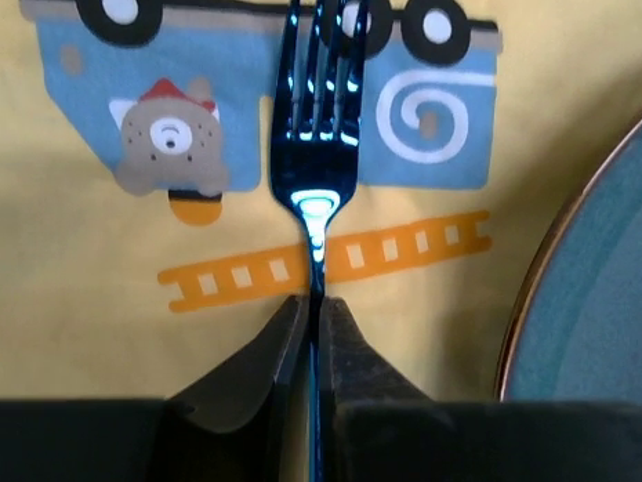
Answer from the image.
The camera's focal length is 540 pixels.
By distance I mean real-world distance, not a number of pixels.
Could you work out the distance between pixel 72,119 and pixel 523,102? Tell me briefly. Straight-line distance, pixel 72,119 to pixel 523,102: 11.8 centimetres.
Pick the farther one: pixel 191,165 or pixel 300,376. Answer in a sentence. From the camera's viewpoint, the farther of pixel 191,165 and pixel 300,376 is pixel 191,165.
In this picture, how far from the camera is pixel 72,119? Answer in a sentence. Relative to the camera, pixel 72,119 sits at a depth of 13.1 centimetres.
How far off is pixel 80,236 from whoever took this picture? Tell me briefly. Looking through the camera, pixel 80,236 is about 13.7 centimetres away.
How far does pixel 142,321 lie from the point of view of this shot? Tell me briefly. The camera is separated from pixel 142,321 by 14.4 centimetres.
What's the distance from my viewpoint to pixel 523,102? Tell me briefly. The range from the camera to pixel 523,102 is 14.9 centimetres.
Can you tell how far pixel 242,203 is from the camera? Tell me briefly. Pixel 242,203 lies at roughly 14.2 centimetres from the camera.
